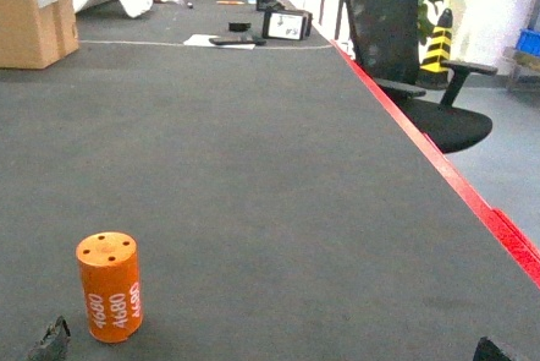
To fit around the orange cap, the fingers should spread 4.3cm.
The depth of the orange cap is 36.4cm.
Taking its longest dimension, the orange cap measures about 9.0cm.
